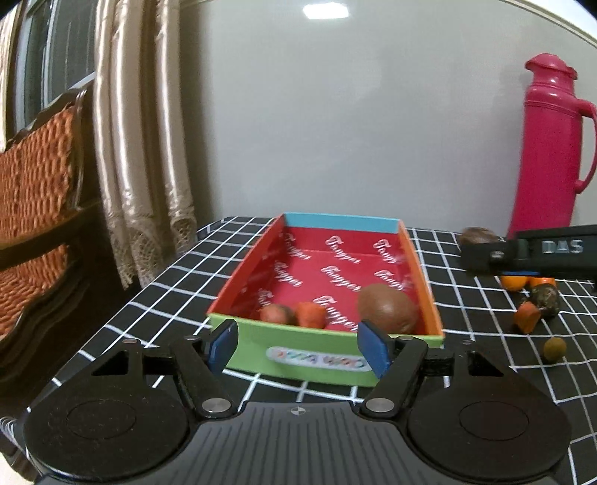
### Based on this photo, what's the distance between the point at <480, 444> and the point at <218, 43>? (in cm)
69.4 centimetres

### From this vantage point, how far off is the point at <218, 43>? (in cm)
45.7 centimetres

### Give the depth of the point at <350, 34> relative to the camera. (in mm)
398 millimetres

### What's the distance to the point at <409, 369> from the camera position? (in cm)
7.6 centimetres

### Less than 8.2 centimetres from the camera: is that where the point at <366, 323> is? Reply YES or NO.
NO

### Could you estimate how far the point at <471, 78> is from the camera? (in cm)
37.0 centimetres

